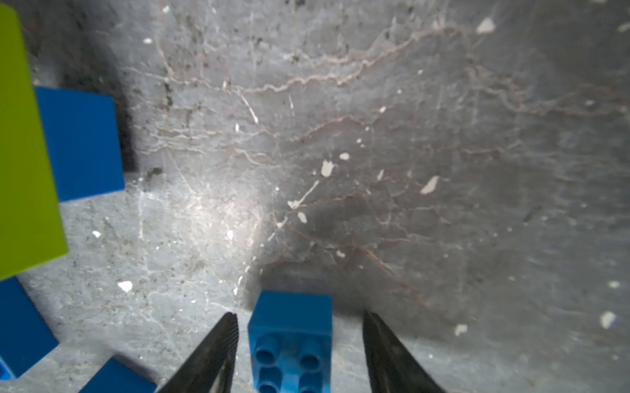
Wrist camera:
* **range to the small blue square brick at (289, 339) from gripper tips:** 0.5 in
